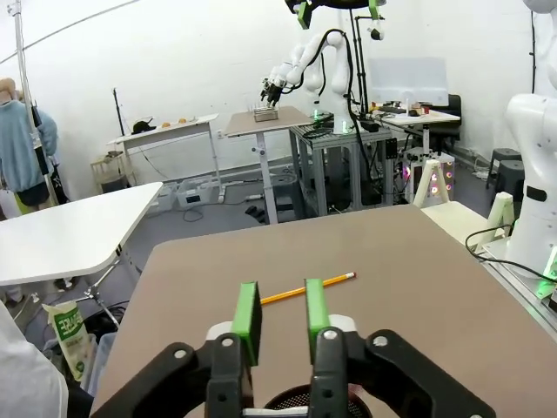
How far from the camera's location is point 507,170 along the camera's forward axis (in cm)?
210.8

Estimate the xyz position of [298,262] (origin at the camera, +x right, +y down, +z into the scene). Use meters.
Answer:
(0.032, 0.083, 0.550)

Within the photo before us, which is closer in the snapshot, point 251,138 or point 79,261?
point 79,261

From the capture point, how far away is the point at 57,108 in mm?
3387

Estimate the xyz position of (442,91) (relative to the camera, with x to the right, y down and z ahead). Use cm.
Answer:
(117.9, -90.1, 196.2)

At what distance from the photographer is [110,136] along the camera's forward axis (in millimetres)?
3691

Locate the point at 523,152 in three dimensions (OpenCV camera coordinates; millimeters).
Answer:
(520, -133, 524)

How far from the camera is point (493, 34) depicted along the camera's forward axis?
2253mm

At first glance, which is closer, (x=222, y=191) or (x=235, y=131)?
(x=235, y=131)

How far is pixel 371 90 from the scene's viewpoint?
2468mm

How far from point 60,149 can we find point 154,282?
170.73 inches

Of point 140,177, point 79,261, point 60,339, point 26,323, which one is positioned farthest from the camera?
point 140,177

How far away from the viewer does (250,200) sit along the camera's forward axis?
3405 mm

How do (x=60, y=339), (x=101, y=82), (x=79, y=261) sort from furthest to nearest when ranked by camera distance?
(x=101, y=82) > (x=60, y=339) > (x=79, y=261)

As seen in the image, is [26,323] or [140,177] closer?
[26,323]

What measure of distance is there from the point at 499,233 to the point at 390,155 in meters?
1.577

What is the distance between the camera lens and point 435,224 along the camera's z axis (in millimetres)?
602

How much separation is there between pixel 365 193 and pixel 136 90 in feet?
10.036

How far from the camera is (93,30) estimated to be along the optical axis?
10.087 feet

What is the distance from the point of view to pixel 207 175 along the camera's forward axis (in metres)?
4.113

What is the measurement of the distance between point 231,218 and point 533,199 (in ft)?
9.020

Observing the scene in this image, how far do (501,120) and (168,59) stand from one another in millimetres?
3871

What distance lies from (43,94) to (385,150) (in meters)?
4.342
